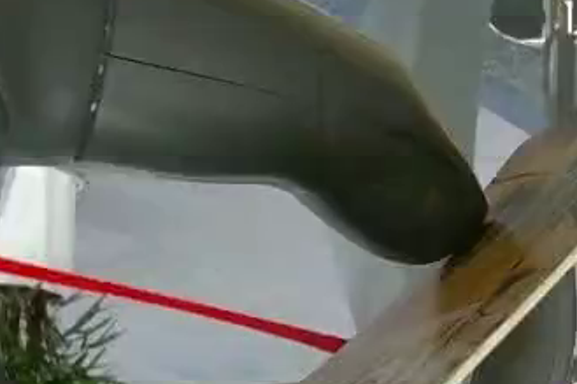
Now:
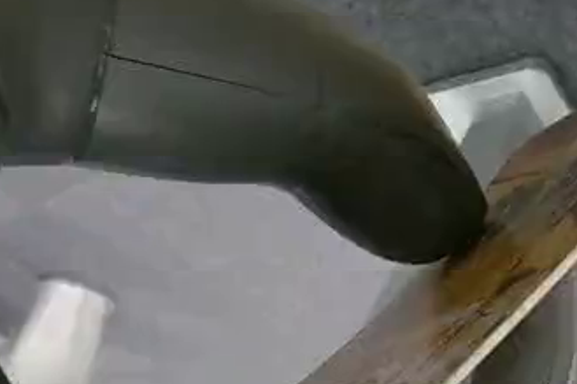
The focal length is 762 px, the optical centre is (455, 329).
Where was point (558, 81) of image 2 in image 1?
out of view
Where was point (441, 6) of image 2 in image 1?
out of view
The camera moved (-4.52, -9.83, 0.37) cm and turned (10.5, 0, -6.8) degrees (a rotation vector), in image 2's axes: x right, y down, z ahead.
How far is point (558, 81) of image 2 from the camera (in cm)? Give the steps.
In image 1: out of view, so can't triangulate
Estimated depth ≈ 134.8 cm
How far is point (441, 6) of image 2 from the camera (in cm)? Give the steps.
In image 1: out of view, so can't triangulate
Estimated depth ≈ 123.1 cm
